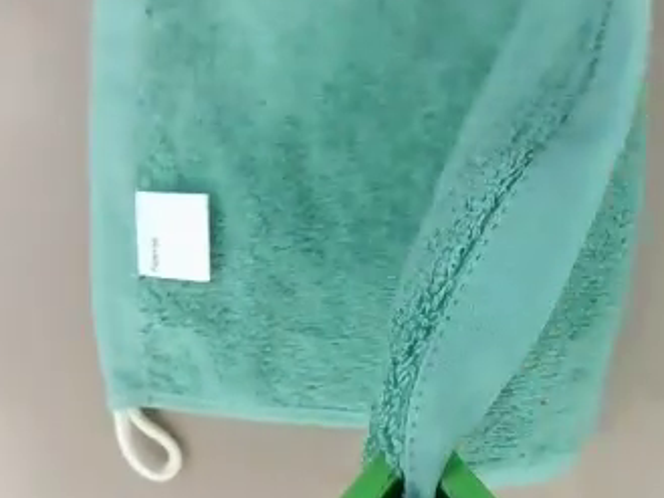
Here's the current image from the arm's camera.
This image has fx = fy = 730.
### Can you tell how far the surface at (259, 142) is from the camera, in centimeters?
25.5 cm.

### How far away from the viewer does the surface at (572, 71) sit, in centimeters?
14.8 cm.

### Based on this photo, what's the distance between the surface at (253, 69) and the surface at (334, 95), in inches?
1.2 in.

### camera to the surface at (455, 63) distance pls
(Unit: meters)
0.240 m.

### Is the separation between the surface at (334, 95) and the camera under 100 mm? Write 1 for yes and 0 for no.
0

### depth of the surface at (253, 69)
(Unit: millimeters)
250 mm.

